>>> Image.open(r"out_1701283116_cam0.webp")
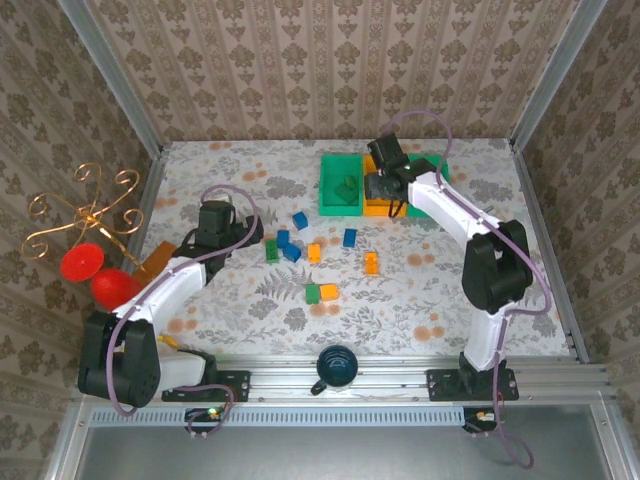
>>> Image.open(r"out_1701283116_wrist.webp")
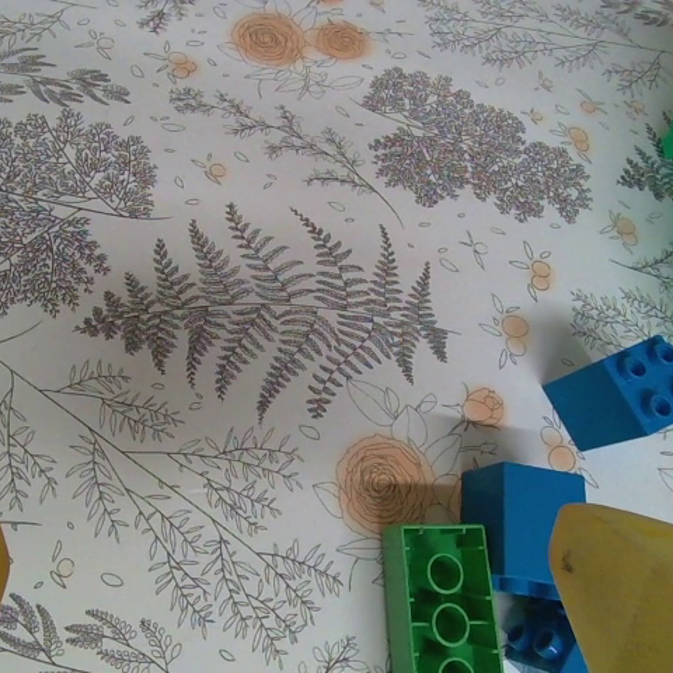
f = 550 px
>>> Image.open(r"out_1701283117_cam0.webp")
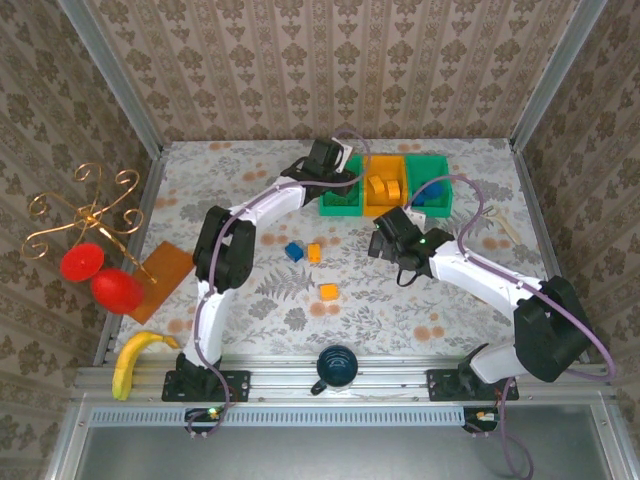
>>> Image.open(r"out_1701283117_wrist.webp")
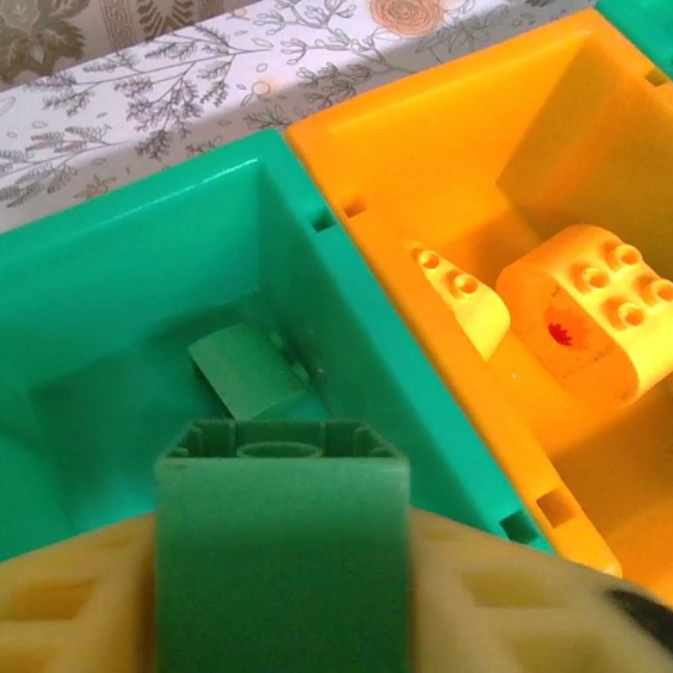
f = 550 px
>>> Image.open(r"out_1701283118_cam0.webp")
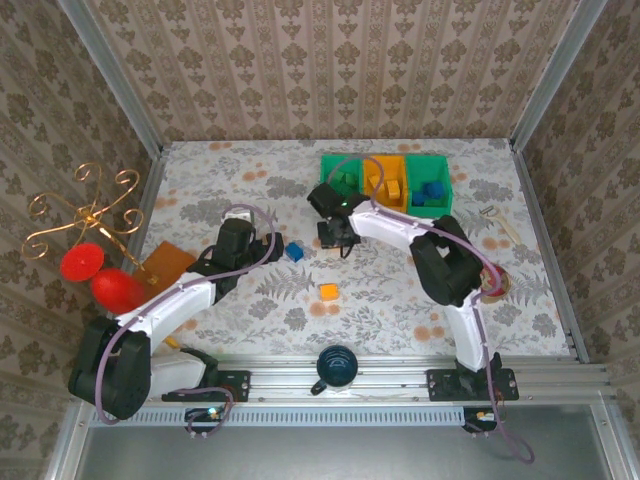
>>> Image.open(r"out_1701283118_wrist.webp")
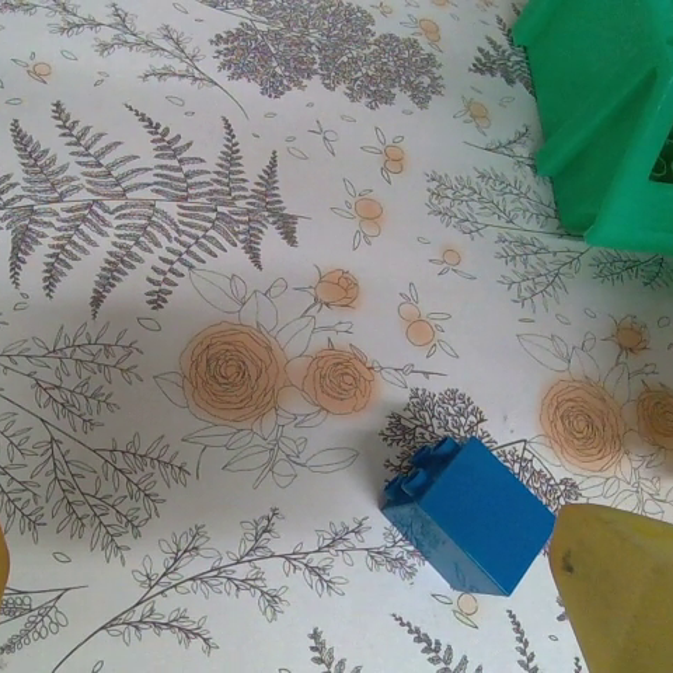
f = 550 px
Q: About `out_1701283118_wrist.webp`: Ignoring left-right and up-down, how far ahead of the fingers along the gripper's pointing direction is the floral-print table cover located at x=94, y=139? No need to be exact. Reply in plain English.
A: Close to 175 mm.
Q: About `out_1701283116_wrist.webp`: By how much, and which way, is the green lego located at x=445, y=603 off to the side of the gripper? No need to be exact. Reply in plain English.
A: It's 59 mm to the right.
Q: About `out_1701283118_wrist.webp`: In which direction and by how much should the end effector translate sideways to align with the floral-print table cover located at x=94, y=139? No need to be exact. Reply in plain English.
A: Close to 76 mm to the left.
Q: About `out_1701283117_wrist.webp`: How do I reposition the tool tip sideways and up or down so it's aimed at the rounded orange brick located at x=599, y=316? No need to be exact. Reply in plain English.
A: 108 mm to the right and 0 mm up in the gripper's frame.
